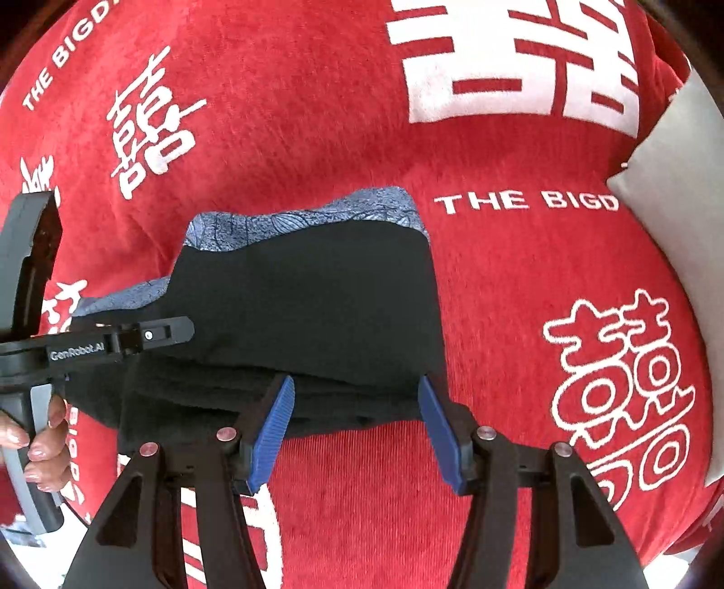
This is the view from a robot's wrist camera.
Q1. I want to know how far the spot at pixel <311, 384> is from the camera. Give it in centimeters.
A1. roughly 15.2 centimeters

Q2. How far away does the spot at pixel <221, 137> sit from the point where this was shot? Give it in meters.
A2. roughly 0.206 meters

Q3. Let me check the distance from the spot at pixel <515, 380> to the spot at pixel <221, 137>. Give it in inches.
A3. roughly 12.6 inches

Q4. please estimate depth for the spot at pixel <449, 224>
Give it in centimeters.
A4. roughly 23.0 centimeters

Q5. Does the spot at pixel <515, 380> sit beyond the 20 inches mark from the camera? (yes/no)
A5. no

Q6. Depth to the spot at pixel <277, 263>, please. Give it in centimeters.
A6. roughly 18.3 centimeters

